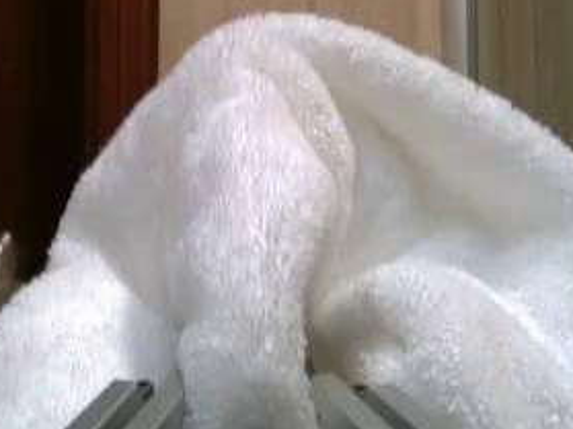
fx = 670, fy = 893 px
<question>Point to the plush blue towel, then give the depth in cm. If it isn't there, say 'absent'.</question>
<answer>absent</answer>
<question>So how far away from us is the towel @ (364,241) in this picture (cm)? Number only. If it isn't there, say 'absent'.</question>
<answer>20.0</answer>
